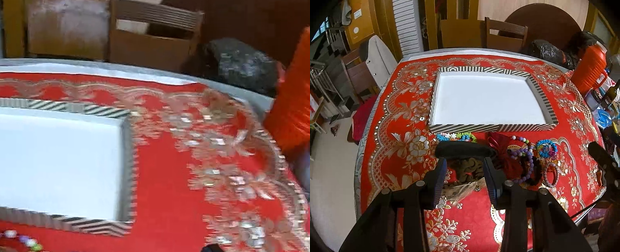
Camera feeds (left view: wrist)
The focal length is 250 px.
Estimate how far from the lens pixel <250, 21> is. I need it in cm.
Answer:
It's about 112.0 cm away.
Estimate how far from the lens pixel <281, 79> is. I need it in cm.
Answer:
It's about 95.1 cm away.
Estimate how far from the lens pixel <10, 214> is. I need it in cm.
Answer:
It's about 23.3 cm away.
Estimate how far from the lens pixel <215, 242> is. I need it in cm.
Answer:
It's about 30.8 cm away.
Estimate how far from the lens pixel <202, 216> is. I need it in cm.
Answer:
It's about 34.0 cm away.
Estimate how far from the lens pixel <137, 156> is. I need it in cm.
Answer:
It's about 40.5 cm away.
